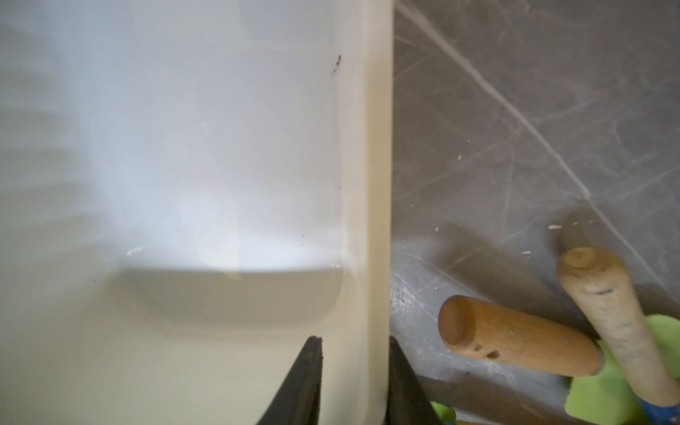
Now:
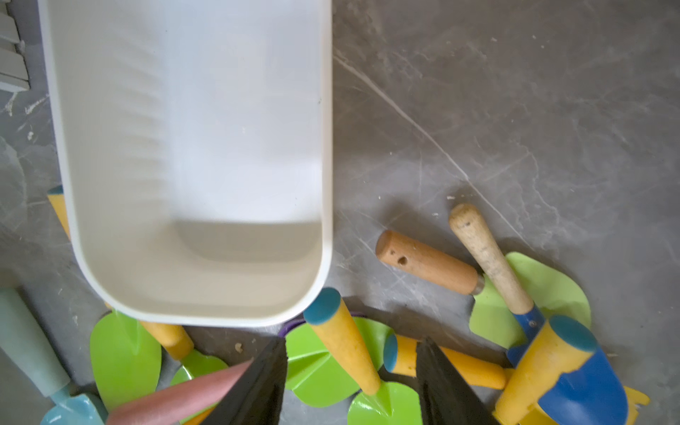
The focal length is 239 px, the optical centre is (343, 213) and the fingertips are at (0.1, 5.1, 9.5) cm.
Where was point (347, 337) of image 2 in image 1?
out of view
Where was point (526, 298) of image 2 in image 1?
[673, 385]
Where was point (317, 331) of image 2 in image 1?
out of view
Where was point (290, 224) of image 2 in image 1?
[300, 272]
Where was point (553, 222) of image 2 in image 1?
out of view
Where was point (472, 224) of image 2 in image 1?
[616, 290]
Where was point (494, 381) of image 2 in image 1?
out of view
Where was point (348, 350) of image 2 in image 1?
out of view
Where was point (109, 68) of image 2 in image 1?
out of view
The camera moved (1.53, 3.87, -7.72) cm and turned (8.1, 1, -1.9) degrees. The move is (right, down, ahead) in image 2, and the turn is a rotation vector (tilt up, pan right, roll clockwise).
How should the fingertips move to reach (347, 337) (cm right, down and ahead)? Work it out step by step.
In image 1: out of view, so can't triangulate
Depth by eye ≈ 15.6 cm
Right of the camera ≈ 0.2 cm
Down from the camera ≈ 7.5 cm
Offset = (right, down, depth) - fingertips = (0.2, 7.5, 15.6) - (0.1, 5.1, 9.5) = (0.1, 2.4, 6.1) cm
Between the fingers? no
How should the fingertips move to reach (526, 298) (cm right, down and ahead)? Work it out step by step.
In image 1: (673, 385)
Lens distortion: small
With the camera's turn undone = (673, 385) rotated by (-8.1, -1, 1.9) degrees = (695, 450)
Disparity in x = 695 - 526 = 169 px
Pixels from centre = 695 - 343 = 352 px
Depth = (focal length · move right - pixels from centre · move ahead) / disparity = (239 · 1.53 - 352 · (-7.72)) / 169 = (365.67 - (-2717.44)) / 169 = 3083.11 / 169 = 18.2 cm
Right of the camera ≈ 13.9 cm
Down from the camera ≈ 6.1 cm
Offset = (right, down, depth) - fingertips = (13.9, 6.1, 18.2) - (0.1, 5.1, 9.5) = (13.8, 1.0, 8.7) cm
Between the fingers? no
